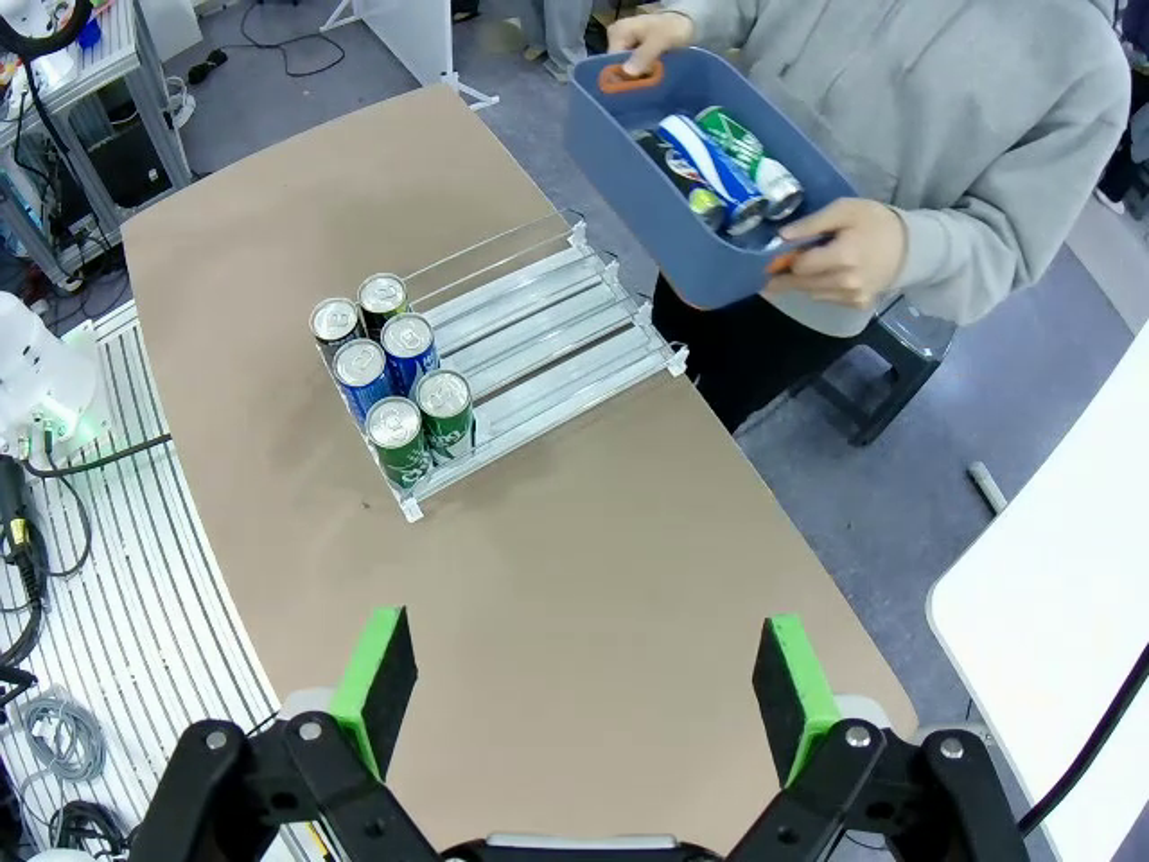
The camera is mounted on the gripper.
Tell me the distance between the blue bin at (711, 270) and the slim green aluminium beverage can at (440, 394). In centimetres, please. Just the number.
27.2
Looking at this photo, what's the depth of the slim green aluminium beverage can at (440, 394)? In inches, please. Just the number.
23.3
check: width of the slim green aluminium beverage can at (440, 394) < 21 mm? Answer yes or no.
No
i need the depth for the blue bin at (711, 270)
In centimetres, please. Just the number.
55.5
